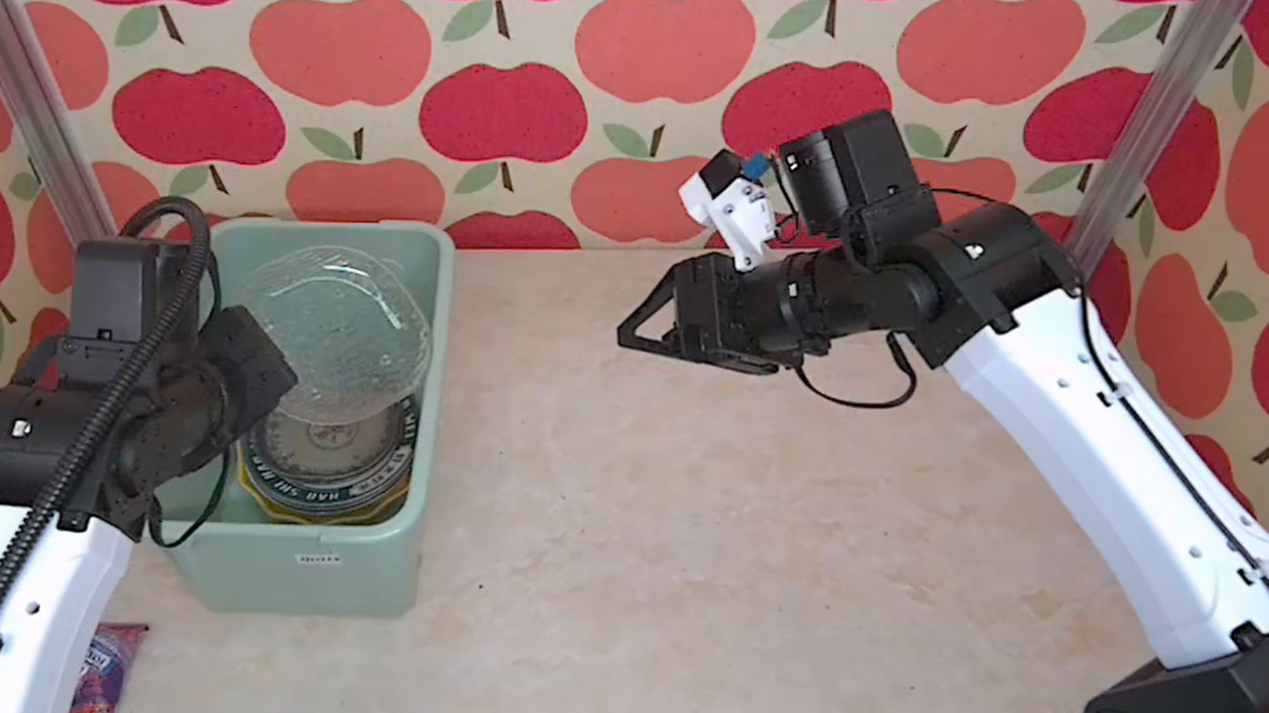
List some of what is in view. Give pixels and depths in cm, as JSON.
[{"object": "clear glass plate", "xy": [528, 411], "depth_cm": 109.5}]
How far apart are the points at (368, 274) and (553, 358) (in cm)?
39.9
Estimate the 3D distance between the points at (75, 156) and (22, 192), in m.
0.074
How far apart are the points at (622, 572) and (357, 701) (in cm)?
27.2
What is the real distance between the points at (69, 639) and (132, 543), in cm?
5.4
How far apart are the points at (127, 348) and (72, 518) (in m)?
0.100
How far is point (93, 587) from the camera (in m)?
0.452
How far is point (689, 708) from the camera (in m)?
0.891
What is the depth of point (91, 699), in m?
0.870
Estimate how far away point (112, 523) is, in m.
0.460
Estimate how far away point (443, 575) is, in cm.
97.3
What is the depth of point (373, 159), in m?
1.167
